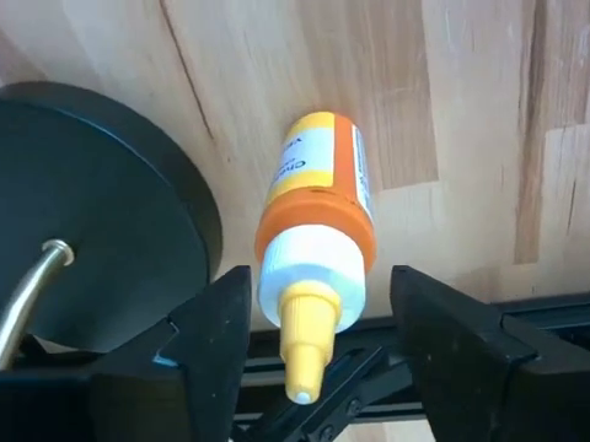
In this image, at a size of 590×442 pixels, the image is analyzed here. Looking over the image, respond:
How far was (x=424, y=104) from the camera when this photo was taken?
0.525 ft

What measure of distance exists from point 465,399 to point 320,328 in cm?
3.0

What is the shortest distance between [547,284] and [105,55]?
0.761 feet

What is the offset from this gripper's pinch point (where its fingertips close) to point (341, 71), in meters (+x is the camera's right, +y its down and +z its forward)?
(0.008, -0.077, 0.047)

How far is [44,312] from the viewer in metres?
0.219

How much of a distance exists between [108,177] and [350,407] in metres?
0.159

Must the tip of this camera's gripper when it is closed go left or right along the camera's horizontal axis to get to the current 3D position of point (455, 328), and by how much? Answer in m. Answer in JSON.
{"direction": "right", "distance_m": 0.020}

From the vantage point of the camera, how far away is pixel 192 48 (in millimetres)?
158

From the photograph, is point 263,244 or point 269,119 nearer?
point 263,244

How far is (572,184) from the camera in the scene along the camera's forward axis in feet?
0.569

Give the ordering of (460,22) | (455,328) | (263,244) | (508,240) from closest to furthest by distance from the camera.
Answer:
(455,328) < (263,244) < (460,22) < (508,240)

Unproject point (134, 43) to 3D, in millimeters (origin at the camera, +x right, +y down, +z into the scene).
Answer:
(-64, -71, 159)

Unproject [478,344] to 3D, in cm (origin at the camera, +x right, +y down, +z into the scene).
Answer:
(3.1, 2.1, 6.7)

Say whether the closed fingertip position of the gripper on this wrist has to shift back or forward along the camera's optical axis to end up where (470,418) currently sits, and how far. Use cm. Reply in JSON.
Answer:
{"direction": "back", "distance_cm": 3.8}

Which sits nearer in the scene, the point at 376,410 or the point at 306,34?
the point at 306,34

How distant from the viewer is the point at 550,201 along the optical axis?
17.9 centimetres

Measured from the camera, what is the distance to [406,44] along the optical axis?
0.148 metres

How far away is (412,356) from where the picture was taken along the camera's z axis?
0.310ft

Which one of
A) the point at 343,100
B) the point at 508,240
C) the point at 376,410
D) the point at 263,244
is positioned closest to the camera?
the point at 263,244

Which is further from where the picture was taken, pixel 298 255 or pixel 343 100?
pixel 343 100

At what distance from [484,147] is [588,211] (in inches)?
2.36

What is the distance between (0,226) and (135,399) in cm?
19.3

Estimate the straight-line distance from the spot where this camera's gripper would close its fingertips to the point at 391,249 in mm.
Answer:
101

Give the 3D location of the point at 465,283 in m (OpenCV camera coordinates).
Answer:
(0.088, 0.032, 0.207)

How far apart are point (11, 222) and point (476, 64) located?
0.703 ft

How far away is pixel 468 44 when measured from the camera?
0.146 metres

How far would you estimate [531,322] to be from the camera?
0.200 metres
